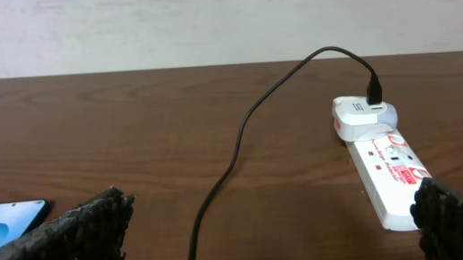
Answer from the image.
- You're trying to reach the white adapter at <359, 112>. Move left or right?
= right
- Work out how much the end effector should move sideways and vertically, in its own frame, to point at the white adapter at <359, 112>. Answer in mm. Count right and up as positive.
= (+110, -74)
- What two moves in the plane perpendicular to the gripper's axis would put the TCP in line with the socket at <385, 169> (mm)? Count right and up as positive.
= (+127, -113)
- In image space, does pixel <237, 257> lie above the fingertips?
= no
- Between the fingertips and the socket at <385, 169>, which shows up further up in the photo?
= the socket at <385, 169>
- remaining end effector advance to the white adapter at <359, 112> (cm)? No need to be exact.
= 23
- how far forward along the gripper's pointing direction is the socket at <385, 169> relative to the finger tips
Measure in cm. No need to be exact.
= 17
